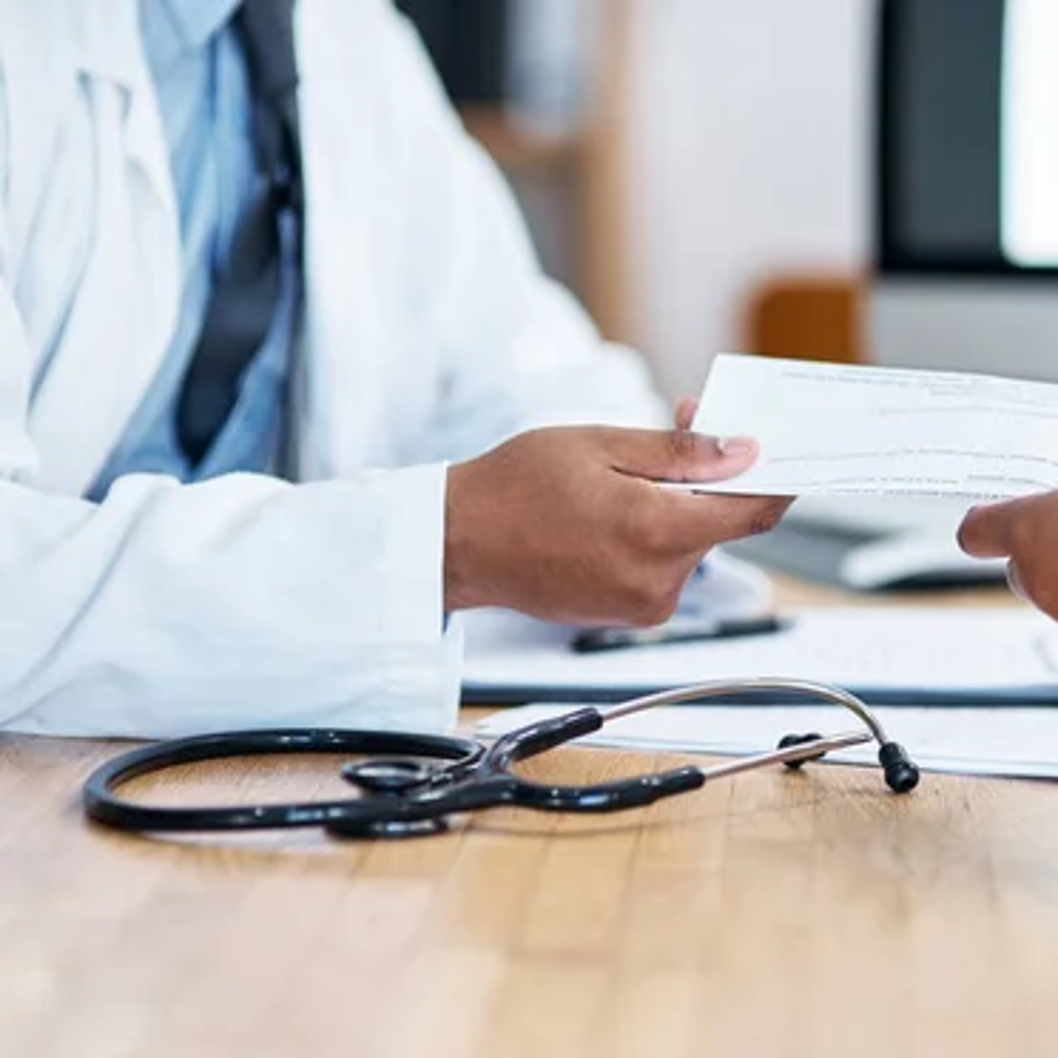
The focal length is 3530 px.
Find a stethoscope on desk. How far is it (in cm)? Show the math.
Pixel: (459, 772)
Endpoints: (83, 800), (897, 743)
Apparent size = sqrt((897 - 83)^2 + (800 - 743)^2) = 816 px
True size: about 31.7 cm
Distance from the camera = focal length * true size / apparent size = 3530 * 31.7 / 816 = 137.1 cm
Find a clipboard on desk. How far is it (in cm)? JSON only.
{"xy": [806, 652], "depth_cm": 168.2}
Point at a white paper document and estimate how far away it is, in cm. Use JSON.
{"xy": [922, 740], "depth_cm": 150.4}
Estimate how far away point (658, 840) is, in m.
1.353
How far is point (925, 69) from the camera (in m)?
2.233
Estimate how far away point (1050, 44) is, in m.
2.181
